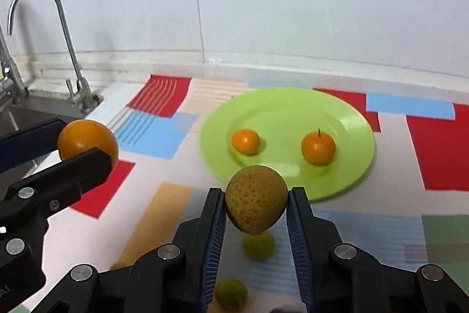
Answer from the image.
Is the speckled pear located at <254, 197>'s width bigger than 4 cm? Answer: No
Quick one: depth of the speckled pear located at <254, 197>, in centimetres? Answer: 11.0 cm
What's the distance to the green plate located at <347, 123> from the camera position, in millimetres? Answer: 384 mm
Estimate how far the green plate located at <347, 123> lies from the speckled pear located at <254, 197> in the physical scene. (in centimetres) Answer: 30.1 cm
